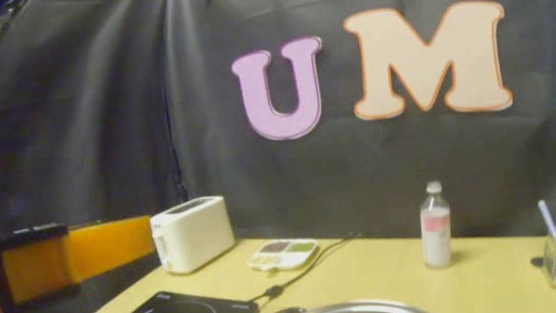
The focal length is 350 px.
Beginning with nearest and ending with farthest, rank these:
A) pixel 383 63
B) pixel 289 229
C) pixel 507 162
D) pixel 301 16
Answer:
pixel 507 162
pixel 383 63
pixel 301 16
pixel 289 229

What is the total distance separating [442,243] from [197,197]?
820mm

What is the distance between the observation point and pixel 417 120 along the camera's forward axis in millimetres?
759

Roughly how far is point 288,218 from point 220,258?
23.6 cm

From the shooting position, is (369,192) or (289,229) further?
(289,229)

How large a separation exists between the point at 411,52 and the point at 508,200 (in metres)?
0.473

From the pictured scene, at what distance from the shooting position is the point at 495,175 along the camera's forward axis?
679 millimetres

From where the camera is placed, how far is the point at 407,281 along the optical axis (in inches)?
23.54

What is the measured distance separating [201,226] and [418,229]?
1.886 ft

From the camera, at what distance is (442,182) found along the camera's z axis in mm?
750

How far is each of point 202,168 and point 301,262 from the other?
52.4cm

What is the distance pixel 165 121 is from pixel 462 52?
940 mm

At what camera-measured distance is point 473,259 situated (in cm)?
62.1

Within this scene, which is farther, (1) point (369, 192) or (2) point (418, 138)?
(1) point (369, 192)

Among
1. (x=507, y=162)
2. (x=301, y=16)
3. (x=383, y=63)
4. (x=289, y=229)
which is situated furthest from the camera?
(x=289, y=229)

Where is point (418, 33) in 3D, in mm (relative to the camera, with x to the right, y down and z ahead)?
(288, -345, 724)

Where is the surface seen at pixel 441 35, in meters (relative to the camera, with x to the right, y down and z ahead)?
(0.334, -0.340, 0.697)

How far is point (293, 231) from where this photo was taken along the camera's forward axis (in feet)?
3.250

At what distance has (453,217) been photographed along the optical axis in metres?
0.751

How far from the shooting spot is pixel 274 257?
2.701 ft

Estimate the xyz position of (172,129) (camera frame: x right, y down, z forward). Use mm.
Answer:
(-375, -124, 1162)

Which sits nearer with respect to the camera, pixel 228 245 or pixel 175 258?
pixel 175 258

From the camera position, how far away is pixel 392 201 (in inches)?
32.53
